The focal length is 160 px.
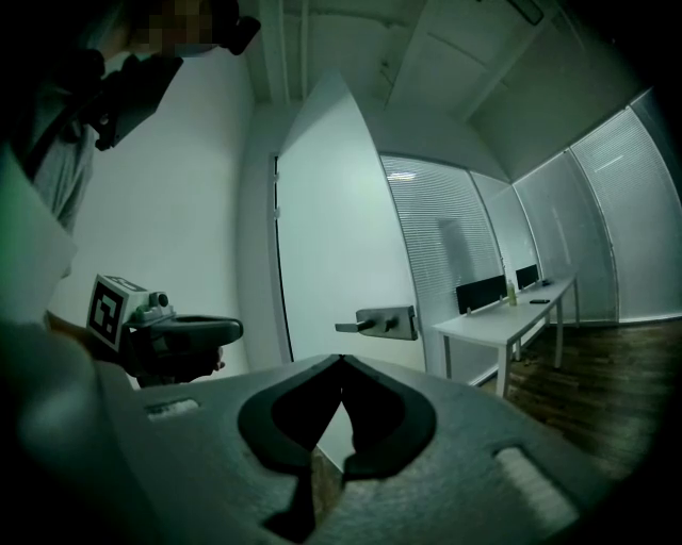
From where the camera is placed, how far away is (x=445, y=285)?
1183mm

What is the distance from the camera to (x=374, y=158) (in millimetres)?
374

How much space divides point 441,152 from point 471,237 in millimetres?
1069

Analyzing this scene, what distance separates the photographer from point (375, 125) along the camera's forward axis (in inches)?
53.24

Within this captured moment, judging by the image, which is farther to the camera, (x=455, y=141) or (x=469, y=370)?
(x=455, y=141)

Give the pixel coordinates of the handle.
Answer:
(378, 320)

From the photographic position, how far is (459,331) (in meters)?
0.845

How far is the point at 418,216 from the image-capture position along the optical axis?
1.252 metres

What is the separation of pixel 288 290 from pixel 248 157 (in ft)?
3.984

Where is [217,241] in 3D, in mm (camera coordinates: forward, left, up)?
(791, 731, 178)

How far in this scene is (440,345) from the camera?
3.440 ft

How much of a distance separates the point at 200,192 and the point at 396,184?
1432 millimetres

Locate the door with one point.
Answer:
[331, 246]

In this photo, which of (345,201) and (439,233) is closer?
(345,201)

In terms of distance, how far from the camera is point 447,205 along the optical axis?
1337 mm

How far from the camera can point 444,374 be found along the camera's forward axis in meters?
0.976

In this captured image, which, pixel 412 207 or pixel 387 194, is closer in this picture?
pixel 387 194

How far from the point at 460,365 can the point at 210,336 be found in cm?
163.5

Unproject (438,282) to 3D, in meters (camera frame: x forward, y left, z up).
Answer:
(1.177, -0.760, -0.089)
